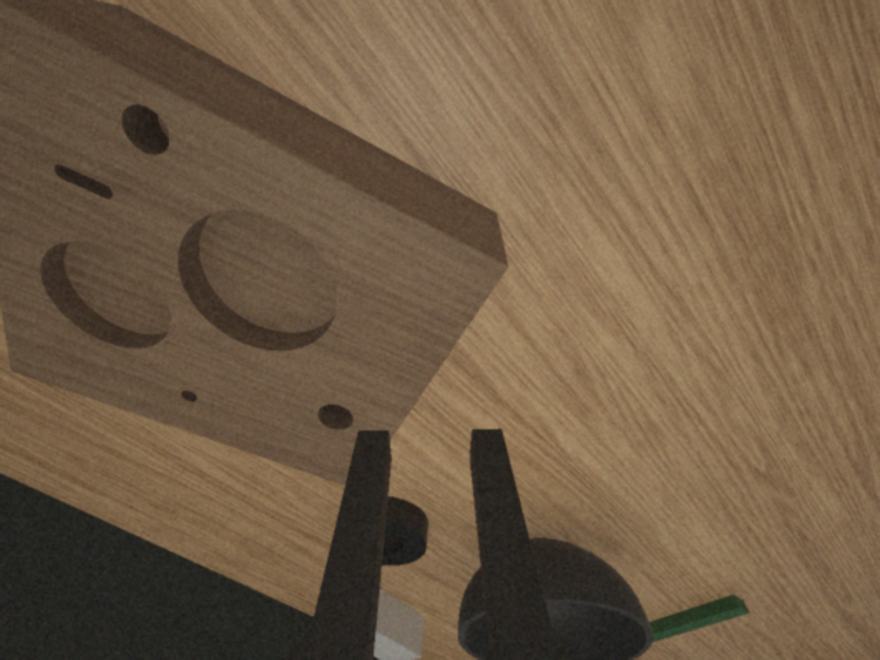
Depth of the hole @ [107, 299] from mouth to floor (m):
0.010
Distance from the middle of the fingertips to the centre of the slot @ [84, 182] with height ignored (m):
0.127
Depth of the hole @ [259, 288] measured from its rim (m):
0.013
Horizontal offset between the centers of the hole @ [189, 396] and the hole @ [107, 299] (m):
0.049
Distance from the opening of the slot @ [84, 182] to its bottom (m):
0.007
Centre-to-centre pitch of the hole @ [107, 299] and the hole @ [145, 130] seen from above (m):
0.068
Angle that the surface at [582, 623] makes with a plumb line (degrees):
27
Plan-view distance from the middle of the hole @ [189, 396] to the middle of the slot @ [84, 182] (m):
0.089
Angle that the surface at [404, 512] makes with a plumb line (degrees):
0
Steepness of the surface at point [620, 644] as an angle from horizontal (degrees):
85
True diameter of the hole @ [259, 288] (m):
0.055
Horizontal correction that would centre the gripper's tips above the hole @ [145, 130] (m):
0.116
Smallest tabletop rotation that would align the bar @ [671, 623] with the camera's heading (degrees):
34
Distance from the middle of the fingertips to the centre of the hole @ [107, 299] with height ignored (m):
0.124
